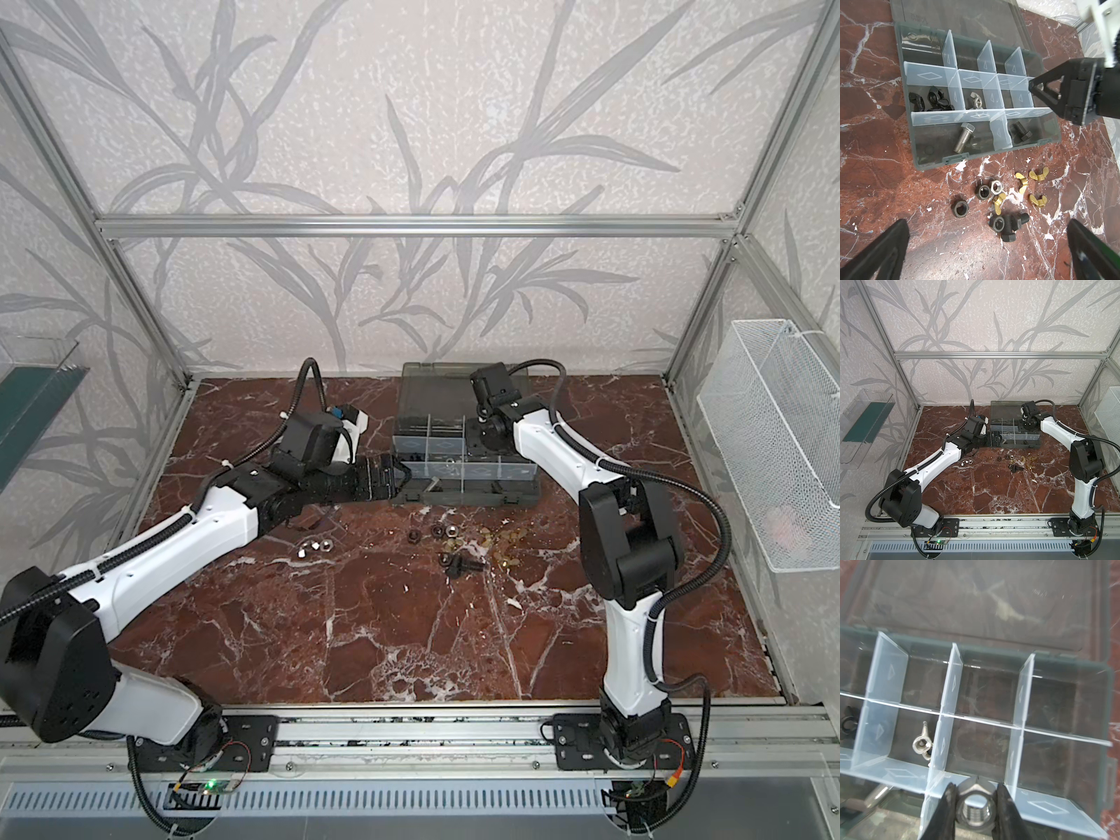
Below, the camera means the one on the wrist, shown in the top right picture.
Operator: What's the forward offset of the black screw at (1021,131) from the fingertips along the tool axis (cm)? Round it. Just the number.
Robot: 25
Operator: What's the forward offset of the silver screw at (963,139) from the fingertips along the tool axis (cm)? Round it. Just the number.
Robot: 18
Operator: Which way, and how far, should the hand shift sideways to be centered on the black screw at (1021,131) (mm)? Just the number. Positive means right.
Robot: 73
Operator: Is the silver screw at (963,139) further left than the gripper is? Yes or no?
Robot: yes
